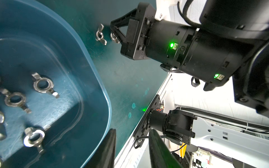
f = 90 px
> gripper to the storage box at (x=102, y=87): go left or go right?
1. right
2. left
2. left
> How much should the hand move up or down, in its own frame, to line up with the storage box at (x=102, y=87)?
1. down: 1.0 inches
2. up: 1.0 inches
2. up: 1.0 inches
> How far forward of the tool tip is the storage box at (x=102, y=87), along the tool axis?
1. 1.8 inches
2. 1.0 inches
1. 1.8 inches
